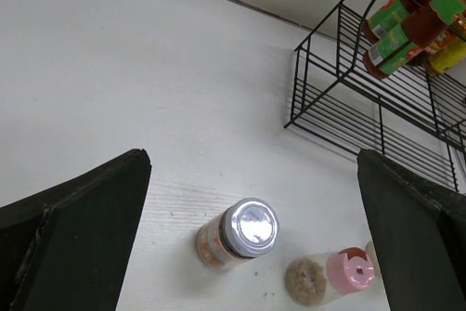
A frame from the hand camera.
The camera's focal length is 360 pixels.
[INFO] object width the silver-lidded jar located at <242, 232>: 5.5cm
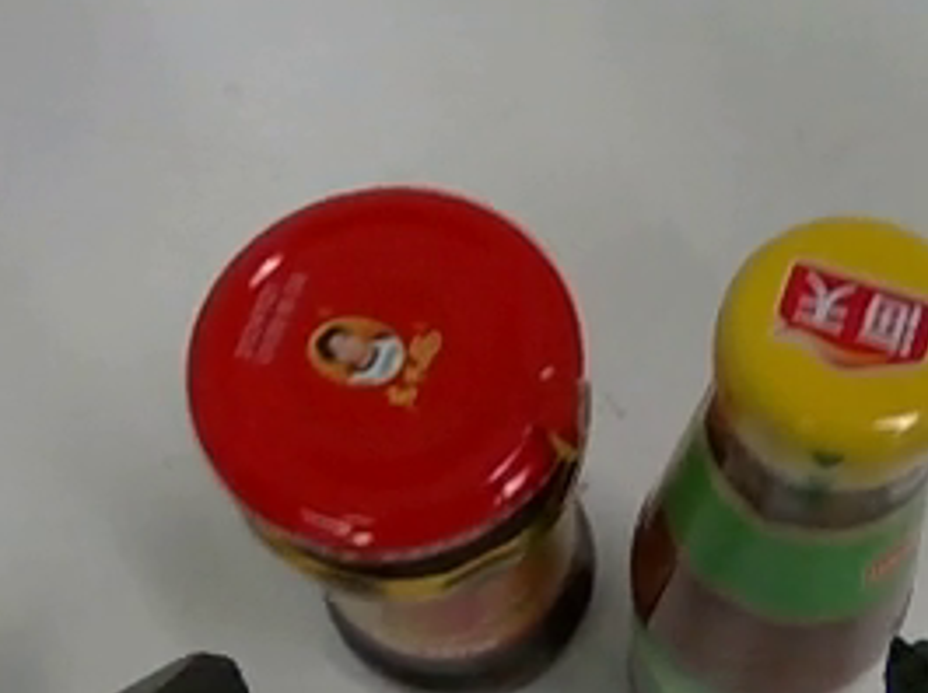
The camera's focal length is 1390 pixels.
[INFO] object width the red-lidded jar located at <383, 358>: 6.1cm
